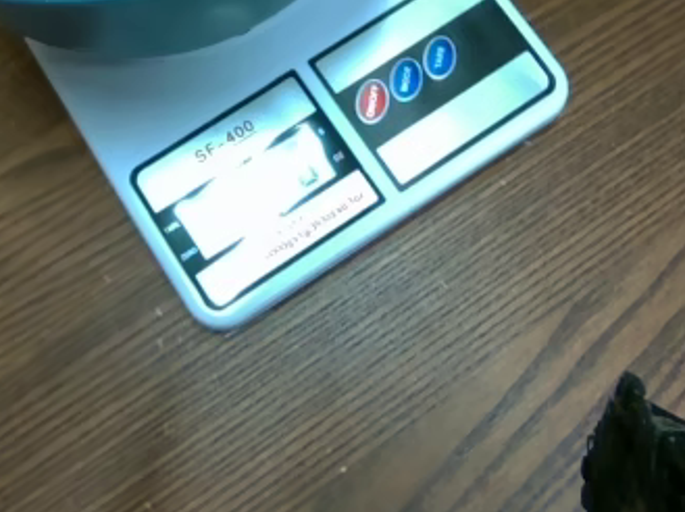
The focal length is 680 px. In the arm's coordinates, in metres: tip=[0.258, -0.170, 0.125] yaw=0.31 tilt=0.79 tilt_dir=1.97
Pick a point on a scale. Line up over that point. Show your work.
Scale: at (277, 138)
Going straight down, the gripper lands at: (314, 426)
Error right in the picture ≈ -0.011 m
Error up in the picture ≈ 0.093 m
Picture right, in the arm's axes = (cos(yaw), sin(yaw)) = (cos(0.31), sin(0.31)) = (0.952, 0.305)
Picture up, in the arm's axes = (-sin(yaw), cos(yaw)) = (-0.305, 0.952)
Move = error right * picture right + error up * picture up = -0.011 * (0.952, 0.305) + 0.093 * (-0.305, 0.952) = (-0.039, 0.085) m
New position = tip + move = (0.258, -0.170) + (-0.039, 0.085) = (0.219, -0.085) m
Distance to move = sqrt((-0.039)^2 + 0.085^2) = 0.094 m
Lined up to begin with (within 0.02 m)? 0.094 >= 0.02, so no
